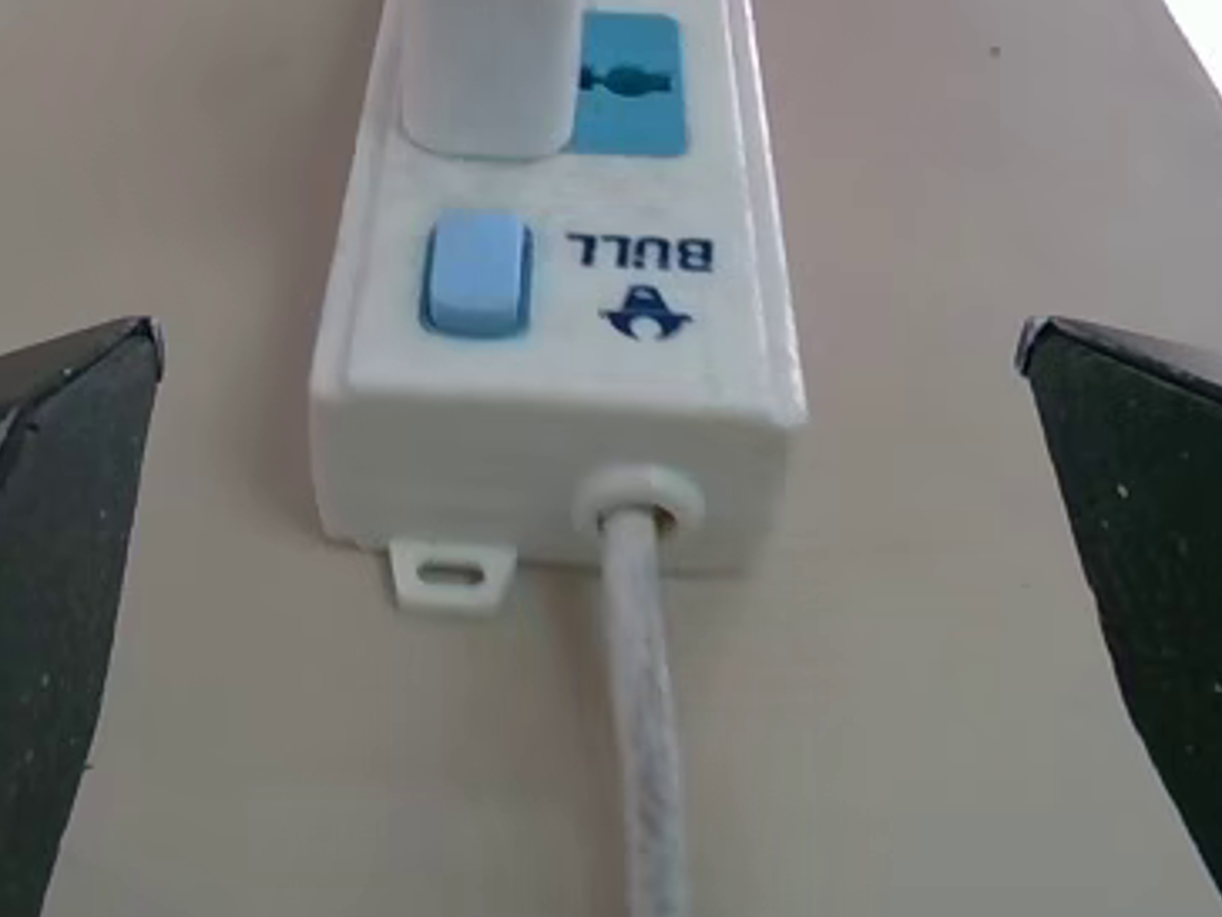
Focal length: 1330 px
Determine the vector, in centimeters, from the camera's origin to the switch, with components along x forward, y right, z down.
(15.9, 0.1, 0.1)

